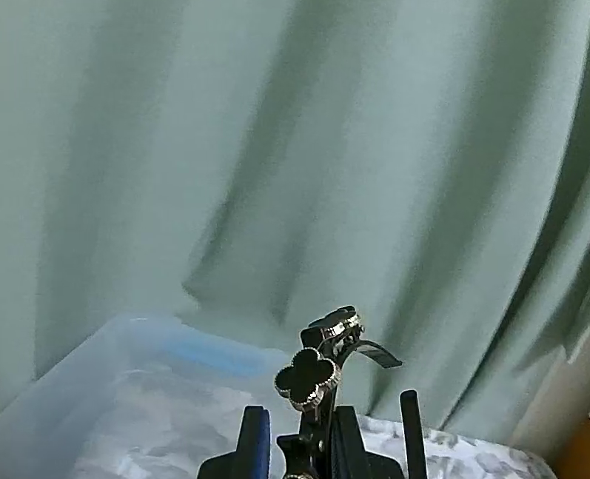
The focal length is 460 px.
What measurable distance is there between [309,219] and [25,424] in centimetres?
35.9

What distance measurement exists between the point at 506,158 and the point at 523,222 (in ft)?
0.250

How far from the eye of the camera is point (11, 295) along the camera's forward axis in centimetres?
35.5

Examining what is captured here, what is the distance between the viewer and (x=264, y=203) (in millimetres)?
525

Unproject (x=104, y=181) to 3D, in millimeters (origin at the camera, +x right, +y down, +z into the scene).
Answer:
(-201, -66, 454)

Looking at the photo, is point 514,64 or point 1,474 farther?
point 514,64

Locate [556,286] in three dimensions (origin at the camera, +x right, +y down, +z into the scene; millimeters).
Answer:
(325, 48, 498)

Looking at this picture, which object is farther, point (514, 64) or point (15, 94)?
point (514, 64)

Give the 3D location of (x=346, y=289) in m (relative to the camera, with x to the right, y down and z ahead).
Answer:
(0.062, 0.059, 0.544)

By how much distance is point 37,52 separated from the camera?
28.7 cm

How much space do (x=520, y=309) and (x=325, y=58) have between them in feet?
1.253

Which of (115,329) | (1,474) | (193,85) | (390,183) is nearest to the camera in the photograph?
(1,474)

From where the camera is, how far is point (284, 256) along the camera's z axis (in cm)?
54.0

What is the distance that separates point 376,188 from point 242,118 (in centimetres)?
17.3

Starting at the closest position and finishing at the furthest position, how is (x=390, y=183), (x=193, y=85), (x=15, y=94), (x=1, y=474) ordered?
(x=1, y=474) < (x=15, y=94) < (x=193, y=85) < (x=390, y=183)

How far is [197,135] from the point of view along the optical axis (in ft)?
1.591

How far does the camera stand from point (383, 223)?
1.729 ft

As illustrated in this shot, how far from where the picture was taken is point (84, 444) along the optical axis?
0.434m

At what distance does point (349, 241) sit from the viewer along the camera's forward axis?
20.54 inches

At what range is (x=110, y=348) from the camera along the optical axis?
15.61 inches

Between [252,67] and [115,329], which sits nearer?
[115,329]

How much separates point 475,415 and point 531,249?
0.264m

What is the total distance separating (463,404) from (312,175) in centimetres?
38.2
